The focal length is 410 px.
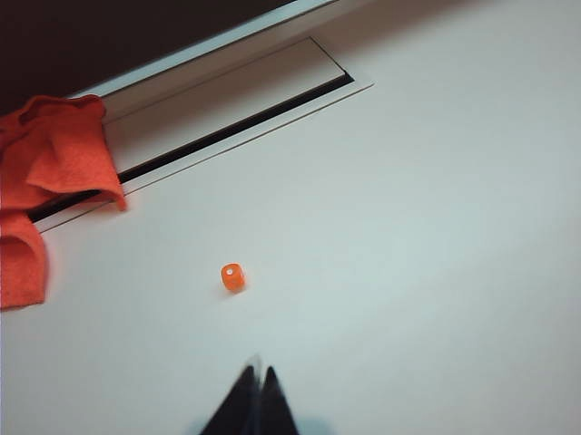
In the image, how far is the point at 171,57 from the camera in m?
0.44

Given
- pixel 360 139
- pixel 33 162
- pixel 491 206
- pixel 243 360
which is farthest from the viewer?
pixel 33 162

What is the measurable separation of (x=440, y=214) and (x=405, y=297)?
0.06 m

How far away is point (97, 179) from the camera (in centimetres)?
31.4

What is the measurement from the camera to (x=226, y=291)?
26.0 centimetres

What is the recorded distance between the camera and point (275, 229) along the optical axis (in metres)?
0.28

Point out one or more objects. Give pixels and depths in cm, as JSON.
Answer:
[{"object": "tiny orange dice", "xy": [233, 276], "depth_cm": 25.1}, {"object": "tabletop", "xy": [228, 131], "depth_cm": 35.2}, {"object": "orange cloth", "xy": [54, 163], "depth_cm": 33.1}]

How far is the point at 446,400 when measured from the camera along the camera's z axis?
201 millimetres

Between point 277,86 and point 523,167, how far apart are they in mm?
215

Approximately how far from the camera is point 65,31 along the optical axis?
359 millimetres

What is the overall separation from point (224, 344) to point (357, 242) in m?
0.10

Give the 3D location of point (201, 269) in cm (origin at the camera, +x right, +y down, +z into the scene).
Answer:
(-6.4, 3.4, 27.3)

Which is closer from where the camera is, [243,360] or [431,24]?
[243,360]

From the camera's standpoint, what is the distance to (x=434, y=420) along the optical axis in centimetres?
19.6

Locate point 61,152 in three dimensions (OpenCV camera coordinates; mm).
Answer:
(-188, -53, 330)

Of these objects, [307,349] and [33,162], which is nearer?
[307,349]

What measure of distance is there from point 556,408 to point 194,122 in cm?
32.6

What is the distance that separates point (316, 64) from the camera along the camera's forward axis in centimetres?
38.6
